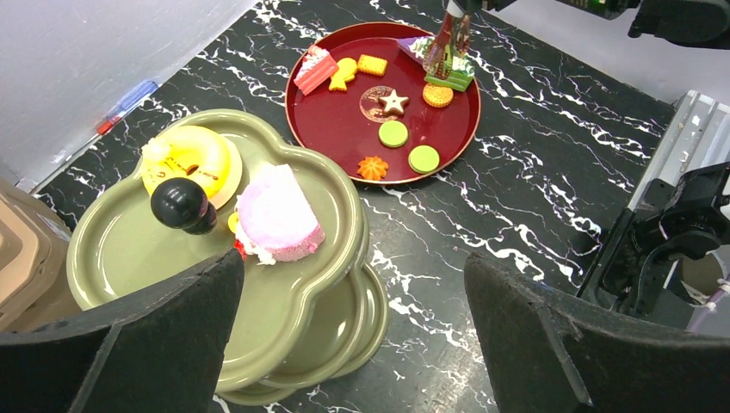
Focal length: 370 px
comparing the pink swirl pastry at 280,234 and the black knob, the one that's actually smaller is the black knob.
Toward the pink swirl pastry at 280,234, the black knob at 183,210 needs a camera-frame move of 5 cm right, 2 cm down and 3 cm forward.
